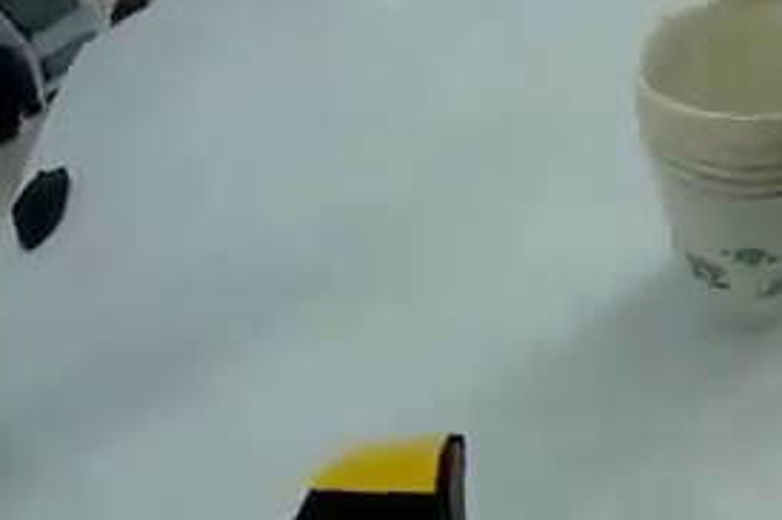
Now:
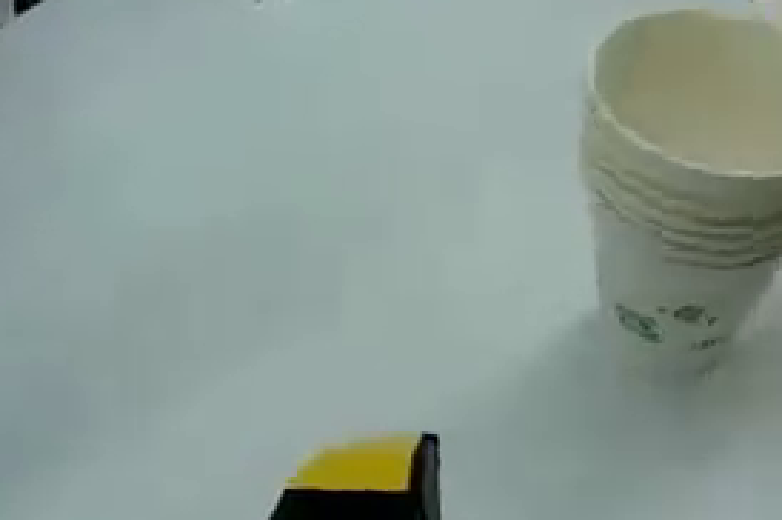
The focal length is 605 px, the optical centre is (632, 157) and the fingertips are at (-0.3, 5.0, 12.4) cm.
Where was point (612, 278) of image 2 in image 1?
[681, 233]
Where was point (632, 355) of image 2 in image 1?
[701, 301]
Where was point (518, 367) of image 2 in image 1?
[591, 315]
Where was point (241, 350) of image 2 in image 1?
[333, 312]
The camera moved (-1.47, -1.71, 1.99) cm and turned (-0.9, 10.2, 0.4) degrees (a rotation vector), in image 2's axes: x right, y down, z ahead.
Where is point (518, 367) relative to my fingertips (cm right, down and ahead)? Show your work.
In image 1: (591, 315)
Lens distortion: too large to triangulate
Depth ~ 22.3 cm
Right of the camera ~ -4.5 cm
Down from the camera ~ 8.1 cm
Offset = (right, down, depth) - fingertips = (-4.5, 8.1, 22.3) - (-0.3, 5.0, 12.4) = (-4.2, 3.1, 9.9) cm
Between the fingers? no
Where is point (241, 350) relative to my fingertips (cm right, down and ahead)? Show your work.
In image 1: (333, 312)
Lens distortion: too large to triangulate
Depth ~ 21.8 cm
Right of the camera ~ -17.4 cm
Down from the camera ~ 8.5 cm
Offset = (right, down, depth) - fingertips = (-17.4, 8.5, 21.8) - (-0.3, 5.0, 12.4) = (-17.1, 3.5, 9.4) cm
Between the fingers? no
